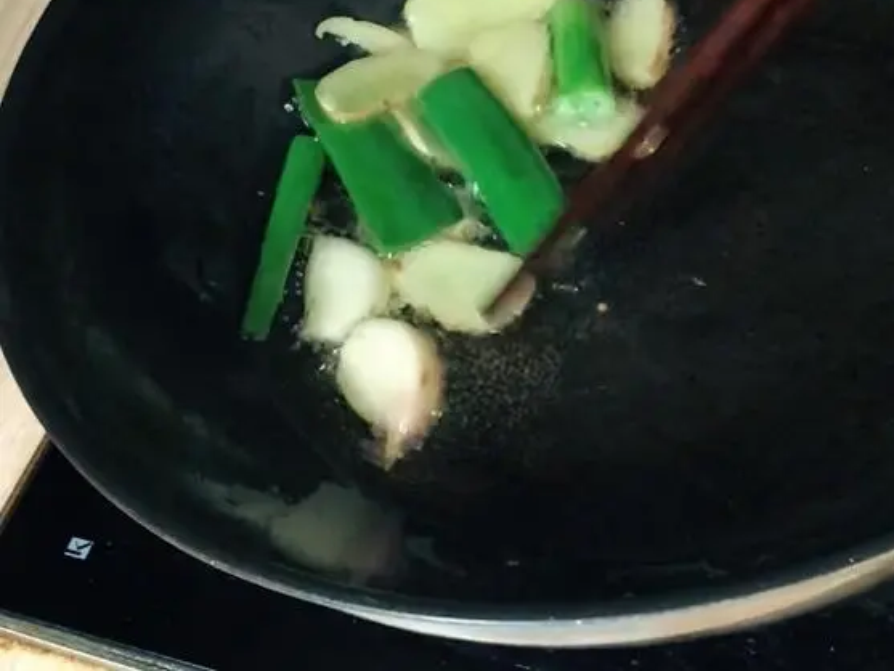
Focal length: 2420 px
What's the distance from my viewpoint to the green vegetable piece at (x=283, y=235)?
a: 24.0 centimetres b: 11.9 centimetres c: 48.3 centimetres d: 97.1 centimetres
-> c
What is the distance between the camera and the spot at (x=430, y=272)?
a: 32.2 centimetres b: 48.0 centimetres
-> b
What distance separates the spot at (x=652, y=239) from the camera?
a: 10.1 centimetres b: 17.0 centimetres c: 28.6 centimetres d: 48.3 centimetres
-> d
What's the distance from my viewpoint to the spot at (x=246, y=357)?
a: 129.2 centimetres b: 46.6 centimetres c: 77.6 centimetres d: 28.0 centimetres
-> b
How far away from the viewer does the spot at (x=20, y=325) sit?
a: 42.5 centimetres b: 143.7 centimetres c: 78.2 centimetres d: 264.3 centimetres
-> a
